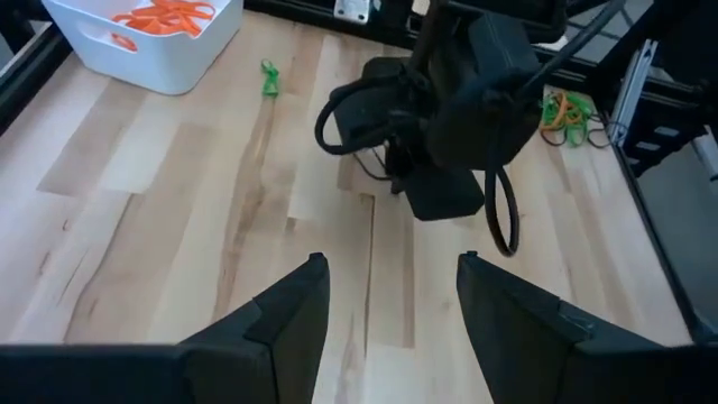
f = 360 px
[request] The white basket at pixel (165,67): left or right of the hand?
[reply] left
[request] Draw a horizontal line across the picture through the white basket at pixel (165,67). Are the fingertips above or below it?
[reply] below
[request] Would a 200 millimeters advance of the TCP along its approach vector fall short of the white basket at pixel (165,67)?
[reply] yep
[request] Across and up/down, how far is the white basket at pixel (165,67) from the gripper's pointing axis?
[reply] left: 213 millimeters and up: 62 millimeters
